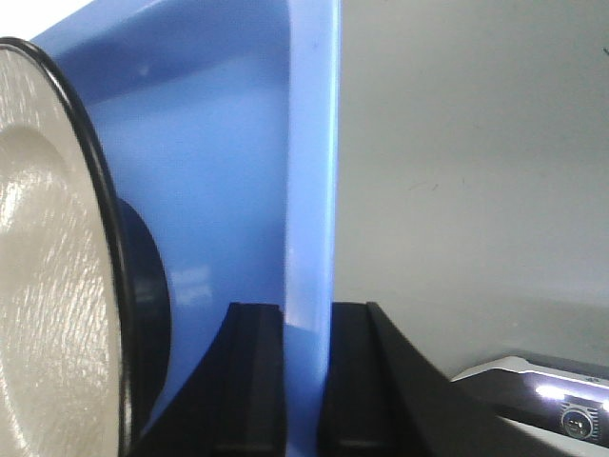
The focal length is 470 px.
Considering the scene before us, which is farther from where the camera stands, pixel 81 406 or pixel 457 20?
pixel 457 20

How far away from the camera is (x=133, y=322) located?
0.373 ft

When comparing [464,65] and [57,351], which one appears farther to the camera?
[464,65]

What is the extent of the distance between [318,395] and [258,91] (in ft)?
0.311

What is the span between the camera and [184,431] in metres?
0.068

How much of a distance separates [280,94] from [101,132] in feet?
0.344

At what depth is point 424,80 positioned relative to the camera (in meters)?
1.048

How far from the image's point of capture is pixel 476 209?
38.59 inches

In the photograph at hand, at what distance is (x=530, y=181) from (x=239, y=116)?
36.39 inches

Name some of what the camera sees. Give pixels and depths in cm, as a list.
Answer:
- disk (48, 285): 18.7 cm

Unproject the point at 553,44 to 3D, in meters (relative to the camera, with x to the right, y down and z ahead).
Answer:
(0.499, -0.338, 0.951)

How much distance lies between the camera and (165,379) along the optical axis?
17.8 centimetres

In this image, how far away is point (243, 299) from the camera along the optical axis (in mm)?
167

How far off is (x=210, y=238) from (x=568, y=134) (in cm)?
95.6

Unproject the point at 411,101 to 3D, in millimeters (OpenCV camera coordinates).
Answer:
(242, -251, 1062)

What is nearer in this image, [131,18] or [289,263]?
[289,263]

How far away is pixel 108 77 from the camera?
17.9 cm

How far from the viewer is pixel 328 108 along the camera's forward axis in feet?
0.364
